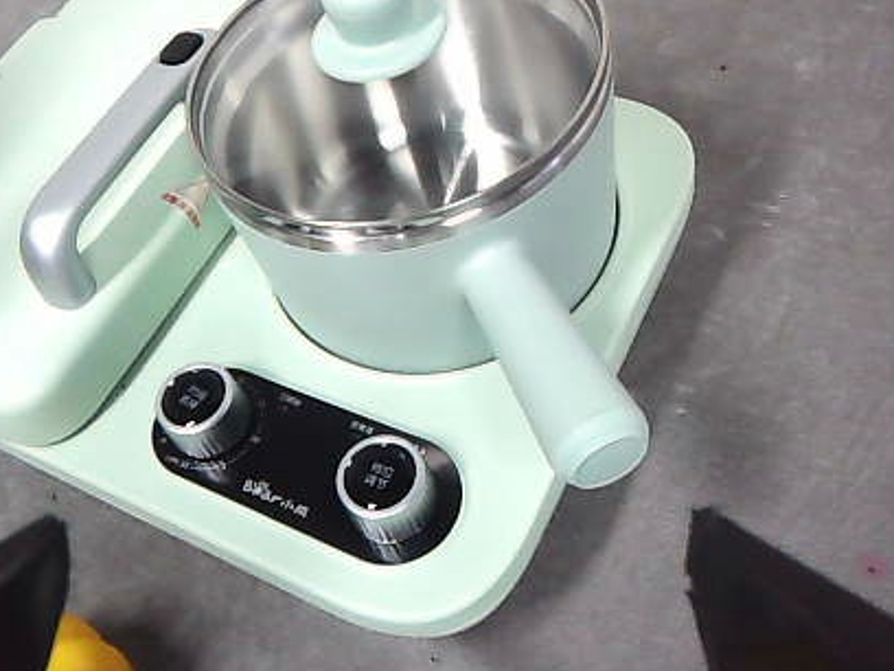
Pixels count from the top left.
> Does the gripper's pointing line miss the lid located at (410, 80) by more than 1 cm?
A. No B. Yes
B
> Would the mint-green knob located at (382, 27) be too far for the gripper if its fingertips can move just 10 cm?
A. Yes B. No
A
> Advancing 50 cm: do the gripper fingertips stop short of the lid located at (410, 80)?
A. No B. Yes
A
